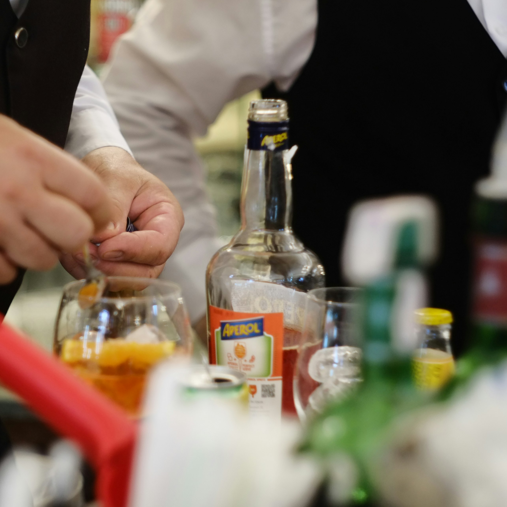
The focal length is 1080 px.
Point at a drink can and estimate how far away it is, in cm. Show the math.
Location: (215, 383)
Edges: (183, 378), (247, 388)
Apparent size = √((247 − 183)² + (388 − 378)²) = 65 px
True size ≈ 4.6 cm
Distance from the camera = focal length × true size ÷ apparent size = 1080 × 4.6 ÷ 65 = 76.4 cm
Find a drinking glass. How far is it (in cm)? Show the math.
Location: (123, 334)
Edges: (62, 360), (183, 307)
Apparent size = √((183 − 62)² + (360 − 307)²) = 132 px
True size ≈ 10.4 cm
Distance from the camera = focal length × true size ÷ apparent size = 1080 × 10.4 ÷ 132 = 85.1 cm
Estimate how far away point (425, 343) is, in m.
0.943
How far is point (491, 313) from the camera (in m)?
0.634
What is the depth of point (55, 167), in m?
0.837
